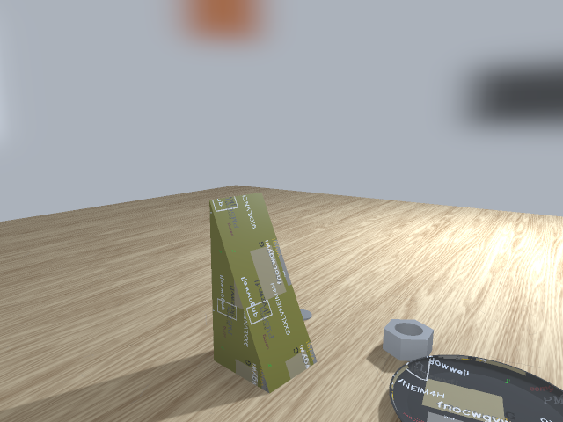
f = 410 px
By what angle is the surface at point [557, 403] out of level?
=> ~26°.
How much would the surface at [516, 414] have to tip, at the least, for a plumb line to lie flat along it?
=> ~90°.
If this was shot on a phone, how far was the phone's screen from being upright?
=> ~11°.
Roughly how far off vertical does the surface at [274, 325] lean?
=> ~25°.
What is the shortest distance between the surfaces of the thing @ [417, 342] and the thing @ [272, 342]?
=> ~7 centimetres.
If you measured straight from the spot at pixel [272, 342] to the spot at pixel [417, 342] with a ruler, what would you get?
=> ~13 centimetres.
